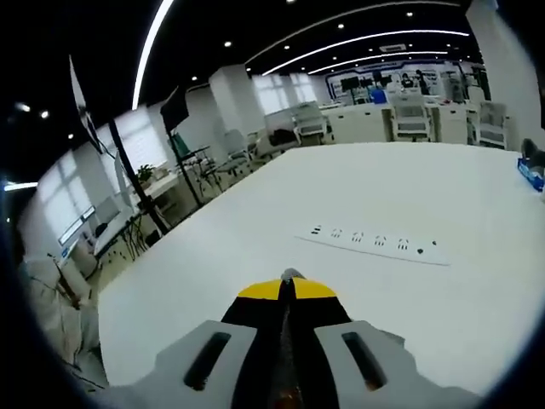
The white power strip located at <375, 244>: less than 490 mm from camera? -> Yes.
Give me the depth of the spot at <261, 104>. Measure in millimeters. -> 4741 mm from the camera.
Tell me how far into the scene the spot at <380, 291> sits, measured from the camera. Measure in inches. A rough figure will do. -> It's roughly 8 in from the lens.
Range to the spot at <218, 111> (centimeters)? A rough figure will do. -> About 443 cm.
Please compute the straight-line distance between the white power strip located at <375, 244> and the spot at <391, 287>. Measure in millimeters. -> I'd say 88 mm.
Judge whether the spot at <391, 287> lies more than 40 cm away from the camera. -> No.
